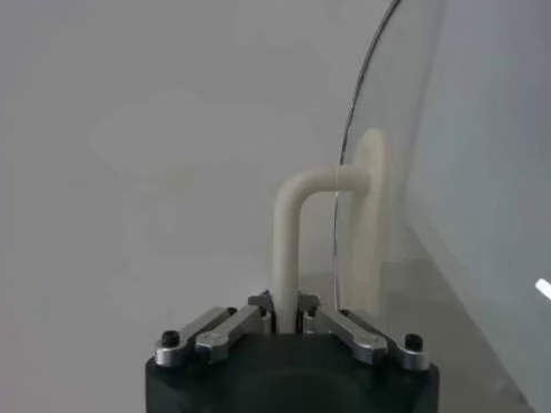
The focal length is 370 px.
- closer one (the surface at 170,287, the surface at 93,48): The surface at 93,48
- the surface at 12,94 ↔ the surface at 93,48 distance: 12 cm
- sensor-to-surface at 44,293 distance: 52 cm
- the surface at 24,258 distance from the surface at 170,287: 21 cm
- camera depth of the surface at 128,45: 45 cm
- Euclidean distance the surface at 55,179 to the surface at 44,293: 17 cm
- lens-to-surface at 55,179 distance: 48 cm
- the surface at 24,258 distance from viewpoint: 51 cm
